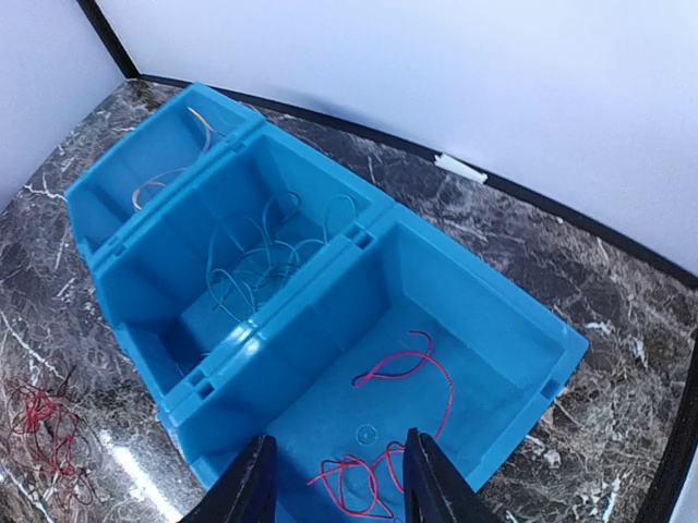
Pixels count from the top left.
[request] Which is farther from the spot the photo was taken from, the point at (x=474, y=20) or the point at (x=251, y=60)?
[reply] the point at (x=251, y=60)
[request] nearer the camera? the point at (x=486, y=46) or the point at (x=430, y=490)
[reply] the point at (x=430, y=490)
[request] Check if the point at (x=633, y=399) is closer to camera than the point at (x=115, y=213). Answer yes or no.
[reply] yes
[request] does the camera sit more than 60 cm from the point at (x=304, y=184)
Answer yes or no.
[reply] no
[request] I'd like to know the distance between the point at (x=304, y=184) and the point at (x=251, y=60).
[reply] 30.7 cm
